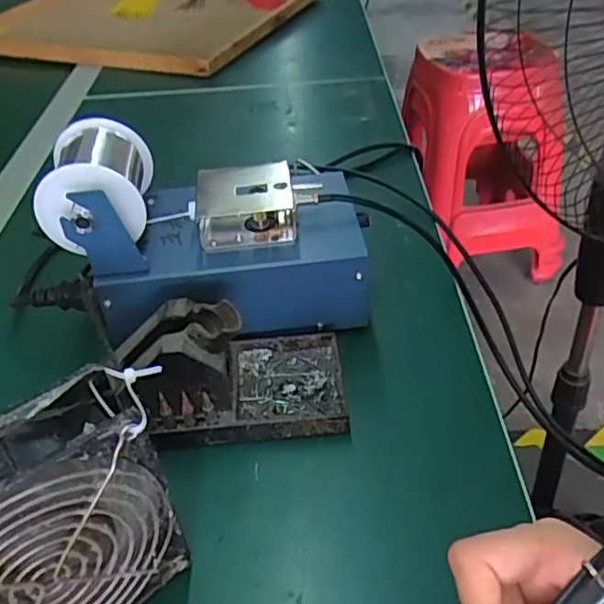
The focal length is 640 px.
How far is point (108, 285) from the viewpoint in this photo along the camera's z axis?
0.407 m

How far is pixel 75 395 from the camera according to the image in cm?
27.2

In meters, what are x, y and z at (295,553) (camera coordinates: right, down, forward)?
(-0.004, 0.132, 0.333)

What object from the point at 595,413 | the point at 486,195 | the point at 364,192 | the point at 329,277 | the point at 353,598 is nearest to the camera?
the point at 353,598

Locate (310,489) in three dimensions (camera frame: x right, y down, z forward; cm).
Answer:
(0.5, 10.7, 36.2)

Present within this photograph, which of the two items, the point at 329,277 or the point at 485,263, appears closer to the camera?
the point at 329,277

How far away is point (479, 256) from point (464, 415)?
121.9cm

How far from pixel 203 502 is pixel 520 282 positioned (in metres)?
1.441

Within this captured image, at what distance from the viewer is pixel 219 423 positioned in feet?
1.247

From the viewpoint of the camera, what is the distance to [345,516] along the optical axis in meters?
0.350

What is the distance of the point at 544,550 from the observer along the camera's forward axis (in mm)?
247

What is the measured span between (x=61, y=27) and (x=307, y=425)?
1.032 meters

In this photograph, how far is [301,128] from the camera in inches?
29.92

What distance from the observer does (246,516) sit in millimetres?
351

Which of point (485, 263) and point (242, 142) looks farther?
point (485, 263)

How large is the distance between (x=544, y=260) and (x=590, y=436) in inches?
19.12

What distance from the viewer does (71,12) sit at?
3.624ft

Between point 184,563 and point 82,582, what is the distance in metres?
0.059

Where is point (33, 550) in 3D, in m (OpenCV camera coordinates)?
(-0.107, 0.099, 0.252)

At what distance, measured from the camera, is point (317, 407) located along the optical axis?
400 millimetres

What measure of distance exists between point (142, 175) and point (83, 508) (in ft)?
0.869

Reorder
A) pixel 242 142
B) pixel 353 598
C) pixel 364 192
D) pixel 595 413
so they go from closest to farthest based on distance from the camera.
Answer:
pixel 353 598 → pixel 364 192 → pixel 242 142 → pixel 595 413

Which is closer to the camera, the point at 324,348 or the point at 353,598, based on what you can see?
the point at 353,598
